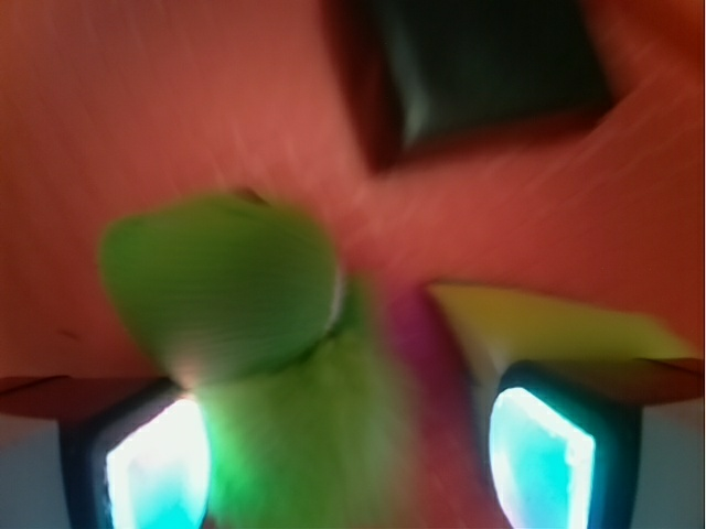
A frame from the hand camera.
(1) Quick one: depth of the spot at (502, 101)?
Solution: 7.0 centimeters from the camera.
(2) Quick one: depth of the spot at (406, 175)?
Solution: 8.8 centimeters from the camera.
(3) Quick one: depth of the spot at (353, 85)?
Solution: 8.5 centimeters from the camera.
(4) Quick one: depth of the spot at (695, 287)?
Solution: 10.0 centimeters from the camera.
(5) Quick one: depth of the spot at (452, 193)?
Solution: 8.9 centimeters from the camera.
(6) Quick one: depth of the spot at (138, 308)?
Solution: 7.7 centimeters from the camera.
